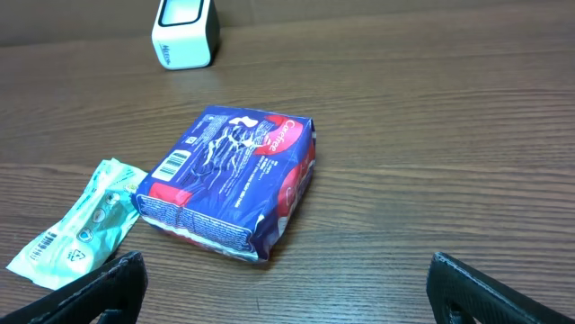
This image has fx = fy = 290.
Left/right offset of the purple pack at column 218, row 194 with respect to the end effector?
That's 2.0in to the left.
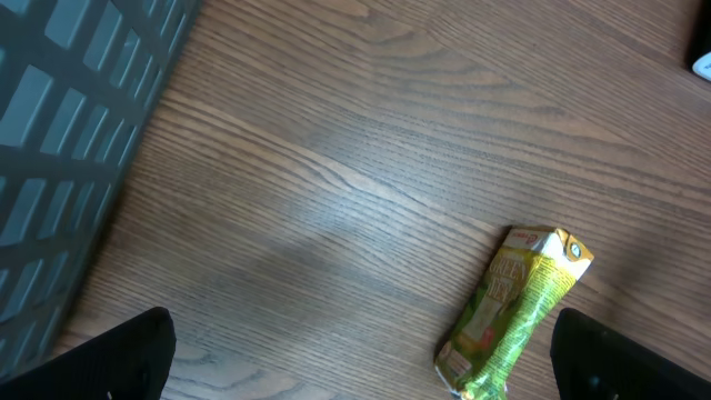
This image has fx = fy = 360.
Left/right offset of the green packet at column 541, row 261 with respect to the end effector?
That's 4.9in to the right.
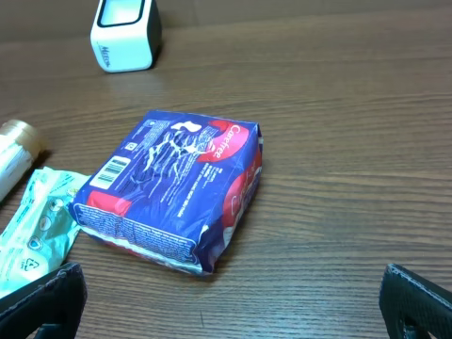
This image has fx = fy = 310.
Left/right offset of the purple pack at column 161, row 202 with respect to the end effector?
That's 1.9in to the left.
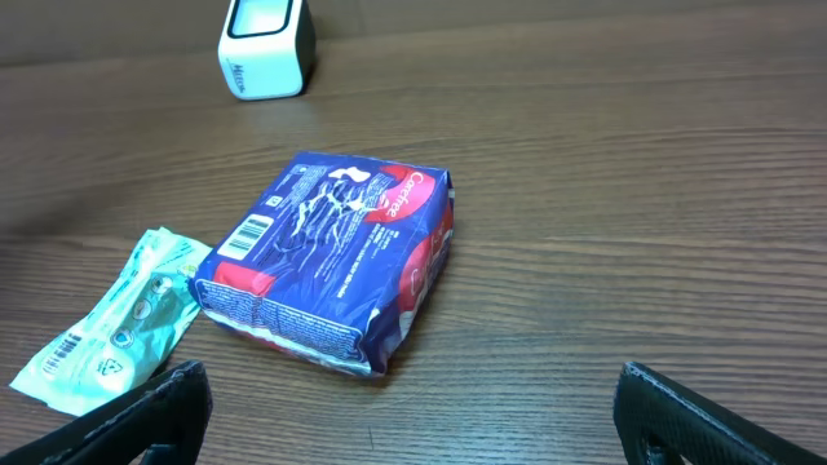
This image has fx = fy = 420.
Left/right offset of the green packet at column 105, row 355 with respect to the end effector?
That's 6.8in to the left.
